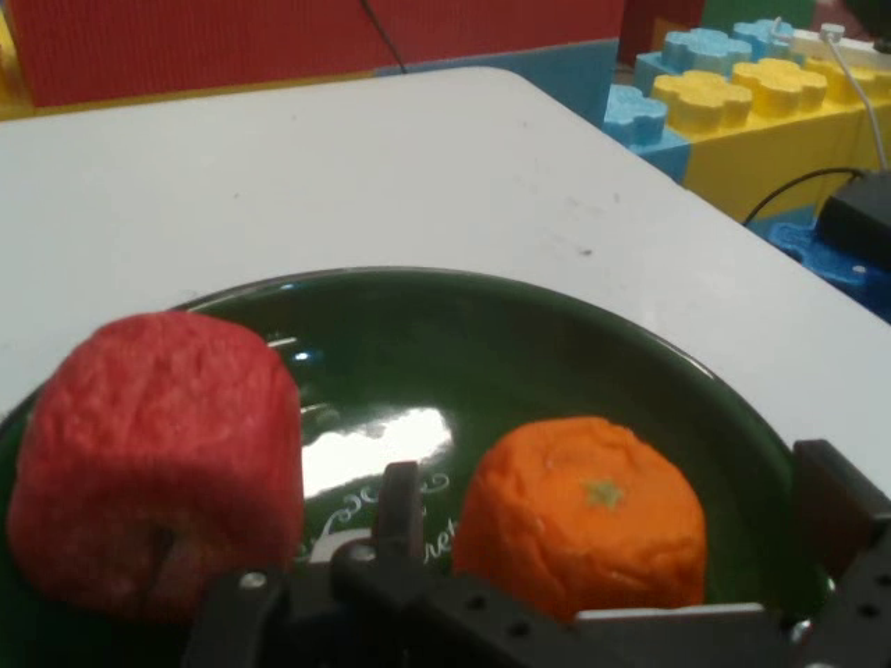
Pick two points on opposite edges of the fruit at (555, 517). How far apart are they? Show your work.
Real span ≈ 5.8 cm
Edges: (461, 517), (705, 517)
Span in pixels = 705 - 461 = 244 px
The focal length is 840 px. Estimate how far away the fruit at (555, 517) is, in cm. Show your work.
Depth = focal length · real span / span in pixels = 840 · 5.8 / 244 = 20.0 cm
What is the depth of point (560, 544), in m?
0.19
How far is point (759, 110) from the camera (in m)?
1.19
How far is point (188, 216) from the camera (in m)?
0.39
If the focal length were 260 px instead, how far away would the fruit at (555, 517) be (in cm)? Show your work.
Depth = focal length · real span / span in pixels = 260 · 5.8 / 244 = 6.2 cm
